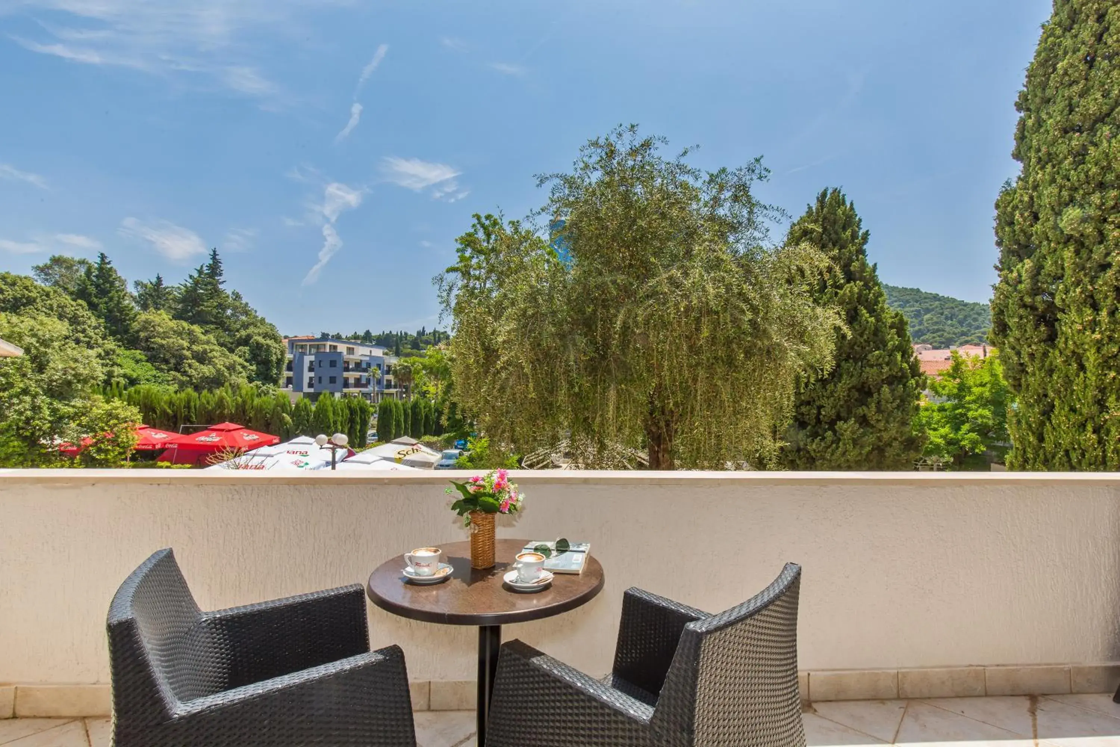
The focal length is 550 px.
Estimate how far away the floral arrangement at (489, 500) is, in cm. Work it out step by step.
Edges: (450, 506), (518, 489)
True size: about 21.3 cm
Size in the image = sqrt((518 - 450)^2 + (506 - 489)^2) = 70 px
Depth = focal length * true size / size in the image = 550 * 21.3 / 70 = 167.4 cm
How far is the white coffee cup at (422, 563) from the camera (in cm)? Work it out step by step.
Edges: (404, 558), (440, 558)
True size: about 10.5 cm
Size in the image = 440 - 404 = 36 px
Depth = focal length * true size / size in the image = 550 * 10.5 / 36 = 160.4 cm
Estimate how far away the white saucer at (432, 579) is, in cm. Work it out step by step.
Edges: (402, 577), (453, 572)
True size: about 14.6 cm
Size in the image = sqrt((453 - 402)^2 + (577 - 572)^2) = 51 px
Depth = focal length * true size / size in the image = 550 * 14.6 / 51 = 157.5 cm
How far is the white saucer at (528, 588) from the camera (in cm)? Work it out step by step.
Edges: (502, 581), (552, 582)
True size: about 13.5 cm
Size in the image = sqrt((552 - 502)^2 + (582 - 581)^2) = 50 px
Depth = focal length * true size / size in the image = 550 * 13.5 / 50 = 148.5 cm
